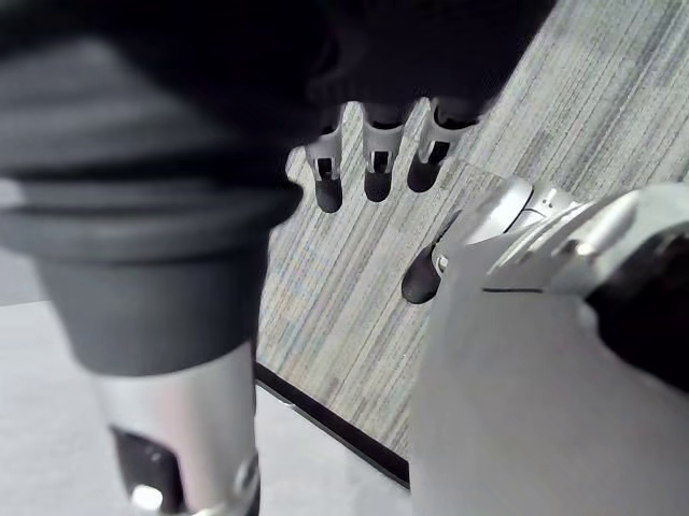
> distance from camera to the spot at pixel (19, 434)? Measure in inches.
Its depth is about 16.0in.
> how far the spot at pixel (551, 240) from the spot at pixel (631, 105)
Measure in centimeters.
Estimated: 58.8cm.
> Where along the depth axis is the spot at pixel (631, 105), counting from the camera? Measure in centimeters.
I'd estimate 48.1cm.
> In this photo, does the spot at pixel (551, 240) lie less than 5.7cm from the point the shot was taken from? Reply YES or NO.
NO.
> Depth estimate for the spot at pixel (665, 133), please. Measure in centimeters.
46.9cm or so.
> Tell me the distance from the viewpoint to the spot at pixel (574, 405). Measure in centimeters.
Around 6.2cm.
